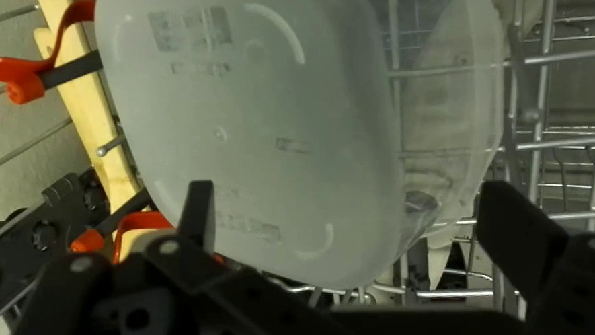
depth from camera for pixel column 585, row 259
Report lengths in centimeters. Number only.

11.8

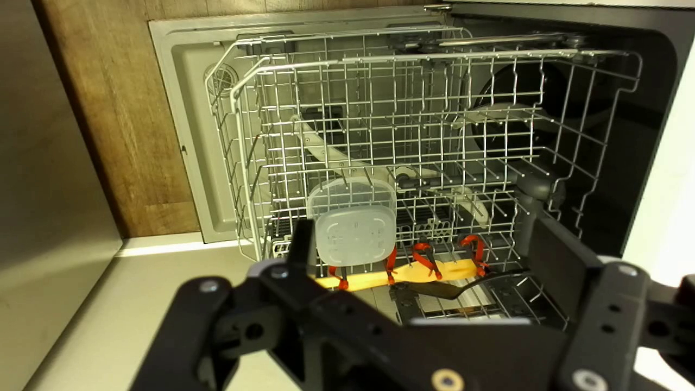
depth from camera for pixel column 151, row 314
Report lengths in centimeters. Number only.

104.6

